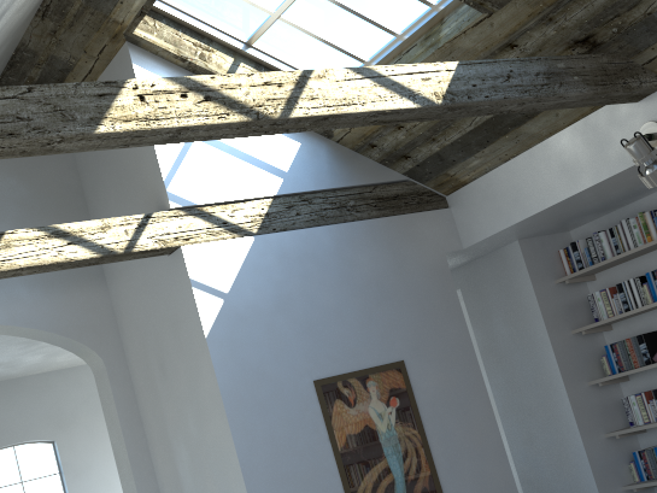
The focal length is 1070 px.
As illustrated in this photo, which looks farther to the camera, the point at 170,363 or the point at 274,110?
the point at 170,363

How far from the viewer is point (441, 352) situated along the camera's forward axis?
7.44 metres

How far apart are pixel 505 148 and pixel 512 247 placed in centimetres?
116

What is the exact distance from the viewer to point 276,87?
489 cm

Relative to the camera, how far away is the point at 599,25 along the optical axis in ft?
19.9

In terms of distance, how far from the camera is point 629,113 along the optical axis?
21.4 ft

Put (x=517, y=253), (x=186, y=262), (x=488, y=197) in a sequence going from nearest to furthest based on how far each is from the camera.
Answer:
1. (x=186, y=262)
2. (x=488, y=197)
3. (x=517, y=253)

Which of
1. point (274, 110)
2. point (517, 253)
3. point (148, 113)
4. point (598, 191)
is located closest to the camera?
point (148, 113)

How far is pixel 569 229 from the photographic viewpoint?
8.36 metres

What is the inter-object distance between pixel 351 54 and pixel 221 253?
1574 mm

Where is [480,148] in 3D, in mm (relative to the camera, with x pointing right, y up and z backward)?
(1005, 646, -7301)

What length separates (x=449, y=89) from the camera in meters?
5.45

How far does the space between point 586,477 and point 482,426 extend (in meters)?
1.02

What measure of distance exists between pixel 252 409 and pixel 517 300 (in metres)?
2.59

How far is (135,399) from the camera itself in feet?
24.6

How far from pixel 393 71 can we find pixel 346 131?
211 centimetres

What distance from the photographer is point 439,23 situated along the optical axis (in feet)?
21.6

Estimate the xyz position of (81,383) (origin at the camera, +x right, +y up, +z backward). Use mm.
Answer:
(-2990, -1662, -12695)

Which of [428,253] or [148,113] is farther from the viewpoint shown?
[428,253]

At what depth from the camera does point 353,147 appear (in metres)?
7.55

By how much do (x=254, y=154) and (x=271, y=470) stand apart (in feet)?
6.87

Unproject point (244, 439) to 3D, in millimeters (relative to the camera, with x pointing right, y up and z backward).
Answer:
(-512, -1174, -6440)
